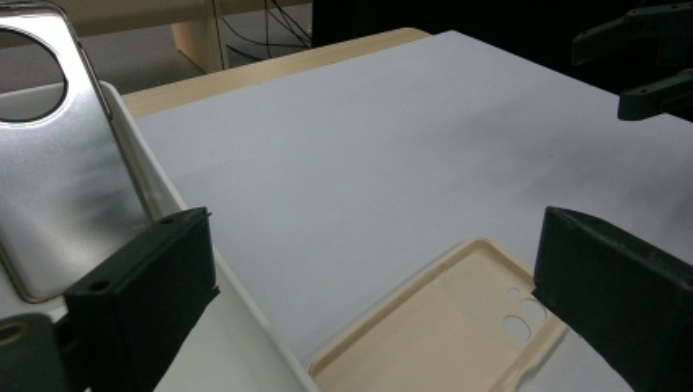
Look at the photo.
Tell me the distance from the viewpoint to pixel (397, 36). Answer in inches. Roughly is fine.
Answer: 26 in from the camera.
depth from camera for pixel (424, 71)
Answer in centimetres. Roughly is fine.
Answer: Somewhere near 51 cm.
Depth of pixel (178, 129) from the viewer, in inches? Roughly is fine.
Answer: Depth: 14 in.
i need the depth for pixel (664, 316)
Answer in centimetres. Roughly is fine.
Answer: 6 cm or so.
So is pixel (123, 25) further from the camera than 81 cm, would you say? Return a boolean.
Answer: true
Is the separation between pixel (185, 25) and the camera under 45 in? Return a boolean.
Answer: false
